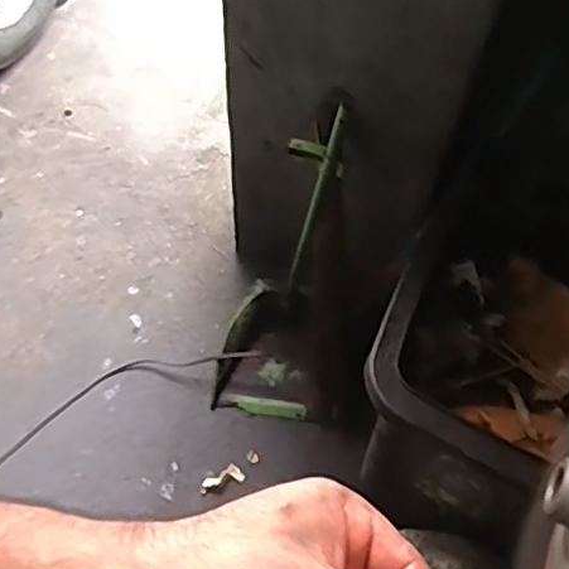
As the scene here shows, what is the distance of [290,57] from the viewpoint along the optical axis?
110.1cm

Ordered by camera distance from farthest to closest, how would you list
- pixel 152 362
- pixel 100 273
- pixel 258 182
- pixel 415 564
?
pixel 100 273 → pixel 152 362 → pixel 258 182 → pixel 415 564

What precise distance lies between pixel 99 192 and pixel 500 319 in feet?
3.908

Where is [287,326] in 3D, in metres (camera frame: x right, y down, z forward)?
(0.005, 0.089, 1.589)

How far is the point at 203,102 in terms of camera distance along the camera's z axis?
7.389 feet

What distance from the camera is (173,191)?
1.992 meters

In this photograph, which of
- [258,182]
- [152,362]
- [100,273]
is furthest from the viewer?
[100,273]

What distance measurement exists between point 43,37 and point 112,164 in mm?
675

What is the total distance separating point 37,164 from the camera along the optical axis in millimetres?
2064

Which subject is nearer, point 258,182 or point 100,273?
point 258,182

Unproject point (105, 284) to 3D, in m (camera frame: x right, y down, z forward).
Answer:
(-0.433, -0.001, 1.788)

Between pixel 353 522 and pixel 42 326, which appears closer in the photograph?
pixel 353 522

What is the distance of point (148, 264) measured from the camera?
1.824 metres

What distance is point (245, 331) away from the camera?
61.59 inches

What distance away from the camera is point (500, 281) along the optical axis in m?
1.228

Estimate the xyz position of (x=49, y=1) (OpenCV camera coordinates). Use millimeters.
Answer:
(-790, -953, 2472)

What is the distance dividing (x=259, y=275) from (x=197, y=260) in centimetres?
25.2

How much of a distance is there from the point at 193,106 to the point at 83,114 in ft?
1.092

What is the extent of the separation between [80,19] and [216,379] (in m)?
1.497

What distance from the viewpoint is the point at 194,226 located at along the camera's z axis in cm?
188.3

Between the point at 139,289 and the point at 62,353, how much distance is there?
0.230m

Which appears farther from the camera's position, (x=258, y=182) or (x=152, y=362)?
(x=152, y=362)

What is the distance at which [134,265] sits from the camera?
1818mm
